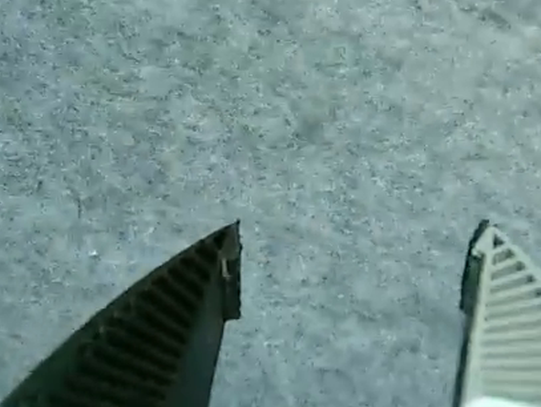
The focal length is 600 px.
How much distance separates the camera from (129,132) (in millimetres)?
169

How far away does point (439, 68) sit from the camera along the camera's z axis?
0.534 ft

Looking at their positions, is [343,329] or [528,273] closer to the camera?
[528,273]

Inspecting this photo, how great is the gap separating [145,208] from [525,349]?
111mm

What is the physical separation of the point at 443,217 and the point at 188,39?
0.087 m

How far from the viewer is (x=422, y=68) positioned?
0.163m

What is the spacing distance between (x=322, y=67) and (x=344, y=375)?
90 millimetres

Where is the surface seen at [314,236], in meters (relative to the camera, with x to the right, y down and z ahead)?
(0.013, 0.009, 0.172)

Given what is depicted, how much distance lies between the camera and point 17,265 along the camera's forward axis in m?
0.177

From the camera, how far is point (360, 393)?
0.181m

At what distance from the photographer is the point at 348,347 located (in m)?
0.179

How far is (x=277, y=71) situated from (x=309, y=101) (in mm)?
12

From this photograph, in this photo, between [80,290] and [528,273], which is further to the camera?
[80,290]

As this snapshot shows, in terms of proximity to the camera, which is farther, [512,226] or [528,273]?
[512,226]

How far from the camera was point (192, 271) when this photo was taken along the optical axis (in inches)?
4.60

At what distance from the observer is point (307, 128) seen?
0.167m

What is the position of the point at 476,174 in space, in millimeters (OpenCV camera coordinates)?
(58, -8, 168)

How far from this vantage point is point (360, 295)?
0.575 feet

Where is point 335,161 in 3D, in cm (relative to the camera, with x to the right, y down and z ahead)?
(1.8, -1.2, 16.8)
